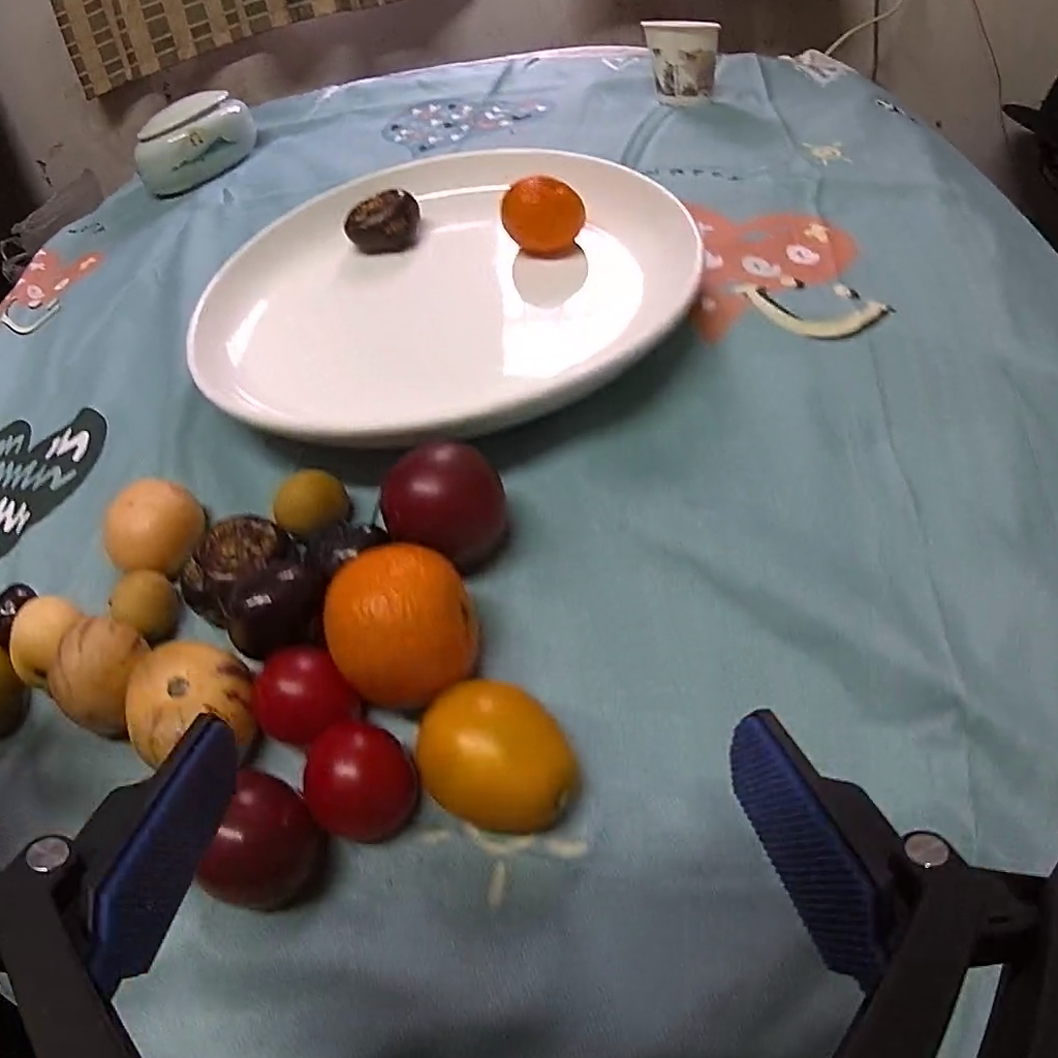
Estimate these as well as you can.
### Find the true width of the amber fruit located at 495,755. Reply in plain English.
The breadth of the amber fruit located at 495,755 is about 43mm.

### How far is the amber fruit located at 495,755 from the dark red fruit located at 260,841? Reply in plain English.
From the amber fruit located at 495,755 to the dark red fruit located at 260,841 it is 64mm.

